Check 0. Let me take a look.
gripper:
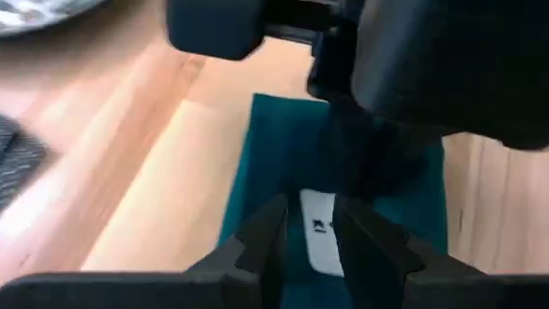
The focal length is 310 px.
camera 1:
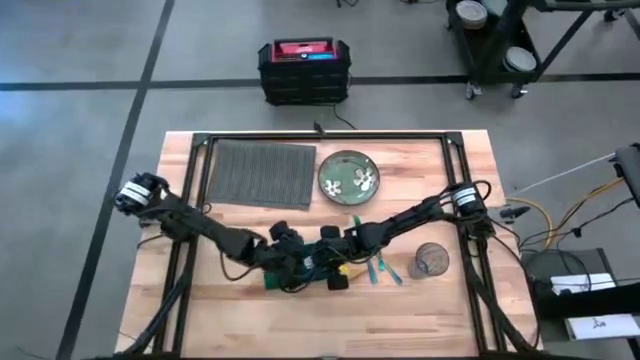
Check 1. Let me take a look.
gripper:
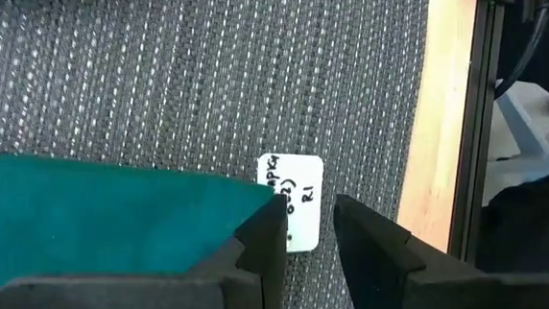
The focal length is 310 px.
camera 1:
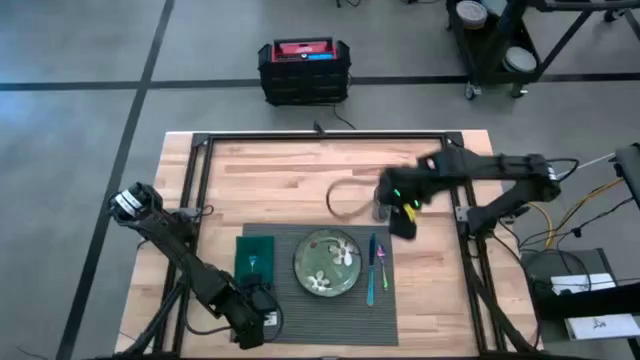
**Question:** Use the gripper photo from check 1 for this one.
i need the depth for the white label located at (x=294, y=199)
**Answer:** about 17.0 cm

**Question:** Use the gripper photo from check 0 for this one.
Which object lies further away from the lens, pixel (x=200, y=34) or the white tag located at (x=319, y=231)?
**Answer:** the white tag located at (x=319, y=231)

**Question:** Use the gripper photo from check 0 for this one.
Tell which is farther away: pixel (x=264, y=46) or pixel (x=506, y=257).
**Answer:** pixel (x=264, y=46)

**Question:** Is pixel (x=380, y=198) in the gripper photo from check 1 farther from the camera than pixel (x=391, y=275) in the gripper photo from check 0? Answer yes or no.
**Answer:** yes

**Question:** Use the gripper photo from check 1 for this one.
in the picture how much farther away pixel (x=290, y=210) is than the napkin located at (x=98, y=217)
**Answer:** about 3.7 cm

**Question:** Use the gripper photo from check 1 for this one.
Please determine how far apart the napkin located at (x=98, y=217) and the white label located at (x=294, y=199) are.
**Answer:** about 9.3 cm

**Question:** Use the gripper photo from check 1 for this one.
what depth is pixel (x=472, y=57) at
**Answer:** about 19.4 cm

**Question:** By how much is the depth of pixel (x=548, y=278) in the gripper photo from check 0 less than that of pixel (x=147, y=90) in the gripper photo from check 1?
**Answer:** 12.0 cm

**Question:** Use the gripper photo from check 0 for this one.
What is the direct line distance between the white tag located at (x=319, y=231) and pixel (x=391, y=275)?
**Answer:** about 9.2 cm

